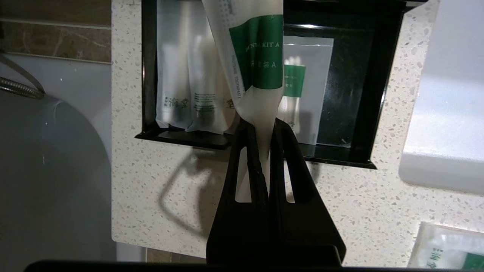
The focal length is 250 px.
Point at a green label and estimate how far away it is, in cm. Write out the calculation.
Location: (256, 37)
Edge pixels: (255, 17), (260, 88)
Span in pixels = √((260 − 255)² + (88 − 17)²) = 71 px
True span ≈ 3.0 cm
Depth = focal length × true span / span in pixels = 250 × 3.0 / 71 = 10.6 cm
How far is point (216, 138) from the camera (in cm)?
23.2
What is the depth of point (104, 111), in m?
0.545
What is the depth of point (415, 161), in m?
0.250
